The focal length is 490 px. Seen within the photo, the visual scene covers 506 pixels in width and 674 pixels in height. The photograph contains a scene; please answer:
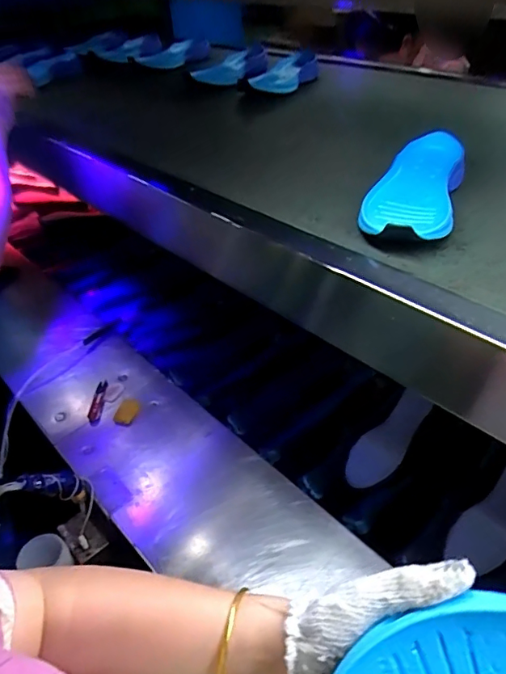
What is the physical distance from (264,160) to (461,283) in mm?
938

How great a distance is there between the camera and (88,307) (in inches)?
51.20

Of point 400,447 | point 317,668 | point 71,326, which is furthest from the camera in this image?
point 71,326

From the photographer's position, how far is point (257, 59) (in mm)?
1244

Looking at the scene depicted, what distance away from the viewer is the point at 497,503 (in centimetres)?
73.5

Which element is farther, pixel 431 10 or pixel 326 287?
pixel 431 10

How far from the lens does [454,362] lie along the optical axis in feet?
2.073

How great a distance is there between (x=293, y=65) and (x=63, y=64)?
2.382 feet

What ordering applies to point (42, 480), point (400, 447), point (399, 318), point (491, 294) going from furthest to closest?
point (400, 447), point (42, 480), point (399, 318), point (491, 294)

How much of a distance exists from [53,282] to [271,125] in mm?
754

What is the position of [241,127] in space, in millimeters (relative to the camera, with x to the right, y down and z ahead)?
(-29, -511, 1193)

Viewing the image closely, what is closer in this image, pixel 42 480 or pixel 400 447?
pixel 42 480

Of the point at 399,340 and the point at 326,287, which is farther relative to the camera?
the point at 399,340

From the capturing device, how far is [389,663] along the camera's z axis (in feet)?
0.930

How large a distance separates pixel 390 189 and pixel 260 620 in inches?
18.62

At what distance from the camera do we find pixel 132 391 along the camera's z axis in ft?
3.234

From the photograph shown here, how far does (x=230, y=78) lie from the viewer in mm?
1232

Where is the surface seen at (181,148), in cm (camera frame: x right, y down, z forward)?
(-19.1, -50.4, 130.9)

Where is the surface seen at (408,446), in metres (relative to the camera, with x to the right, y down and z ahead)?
(0.263, 0.185, 0.829)

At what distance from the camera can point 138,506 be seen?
0.783 meters

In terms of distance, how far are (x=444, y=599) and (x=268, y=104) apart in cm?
106.9

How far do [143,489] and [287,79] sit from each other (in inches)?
36.41

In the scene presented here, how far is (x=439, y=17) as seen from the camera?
5.088ft
